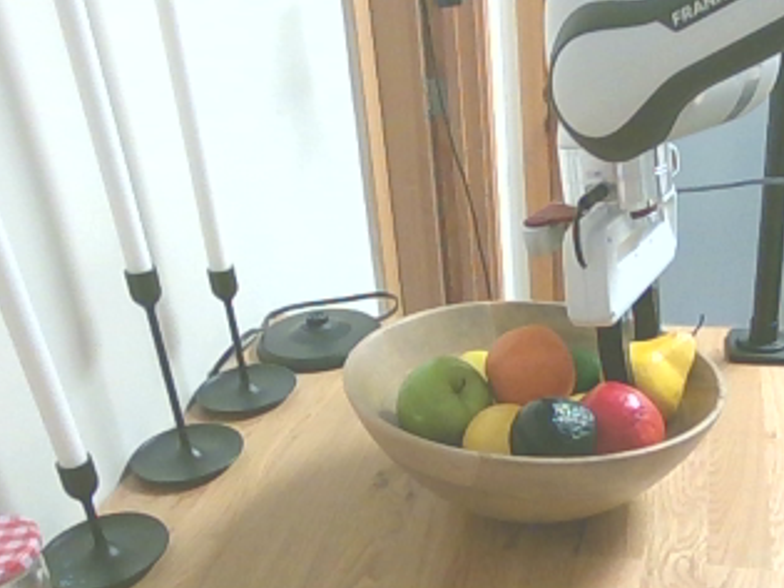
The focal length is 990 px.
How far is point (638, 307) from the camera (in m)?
0.864
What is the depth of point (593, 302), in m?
0.725
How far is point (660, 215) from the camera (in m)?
0.845
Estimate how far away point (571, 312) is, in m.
0.736
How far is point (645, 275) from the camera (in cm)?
80.1
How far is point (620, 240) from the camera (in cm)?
75.1
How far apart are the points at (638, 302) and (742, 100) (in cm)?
22.9
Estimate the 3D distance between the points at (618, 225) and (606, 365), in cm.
11.6
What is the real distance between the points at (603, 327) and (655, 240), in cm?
10.7
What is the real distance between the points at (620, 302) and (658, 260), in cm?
10.6
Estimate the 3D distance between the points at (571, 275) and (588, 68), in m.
0.164
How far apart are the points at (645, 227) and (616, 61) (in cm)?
22.9
